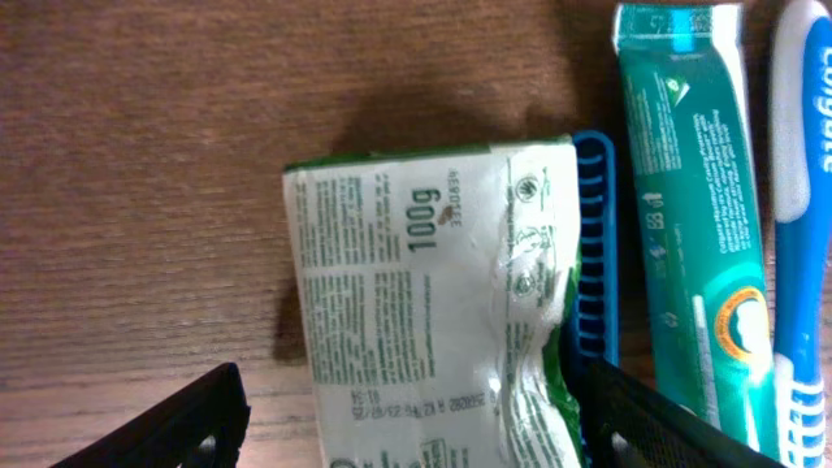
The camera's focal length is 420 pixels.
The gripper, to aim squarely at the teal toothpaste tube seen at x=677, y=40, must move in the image up.
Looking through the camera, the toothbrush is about 91 mm away.
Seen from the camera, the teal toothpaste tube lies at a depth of 91 mm.
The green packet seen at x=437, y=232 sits 40 mm from the gripper's fingertips.
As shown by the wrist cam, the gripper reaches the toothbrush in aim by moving up.
